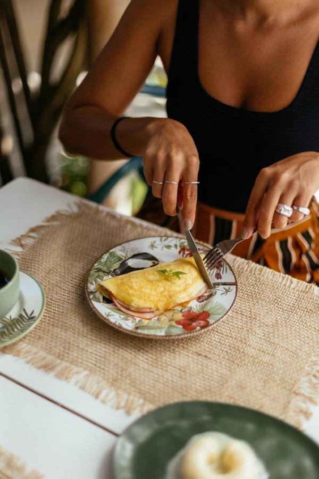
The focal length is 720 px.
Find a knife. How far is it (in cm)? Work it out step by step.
Position in the image: (195, 252)
Edge pixels: (177, 204), (210, 288)
Size in pixels = √((210 - 177)² + (288 - 204)²) = 90 px
True size ≈ 13.3 cm
Distance from the camera = focal length · true size / size in pixels = 720 · 13.3 / 90 = 106.4 cm
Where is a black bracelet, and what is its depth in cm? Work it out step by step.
Position in the image: (116, 140)
Edge pixels: (114, 121), (124, 156)
Size in pixels = √((124 - 114)² + (156 - 121)²) = 36 px
True size ≈ 6.4 cm
Distance from the camera = focal length · true size / size in pixels = 720 · 6.4 / 36 = 128.0 cm
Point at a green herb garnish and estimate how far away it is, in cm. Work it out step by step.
Position in the image: (170, 273)
Edge pixels: (156, 272), (186, 274)
Size in pixels = √((186 - 156)² + (274 - 272)²) = 30 px
True size ≈ 4.3 cm
Distance from the camera = focal length · true size / size in pixels = 720 · 4.3 / 30 = 103.2 cm
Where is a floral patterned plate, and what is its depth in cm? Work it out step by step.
Position in the image: (171, 317)
Edge pixels: (89, 274), (233, 303)
Size in pixels = √((233 - 89)² + (303 - 274)²) = 147 px
True size ≈ 20.7 cm
Distance from the camera = focal length · true size / size in pixels = 720 · 20.7 / 147 = 101.4 cm
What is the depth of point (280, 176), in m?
1.03
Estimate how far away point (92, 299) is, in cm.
100.1
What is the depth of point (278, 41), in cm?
123.8
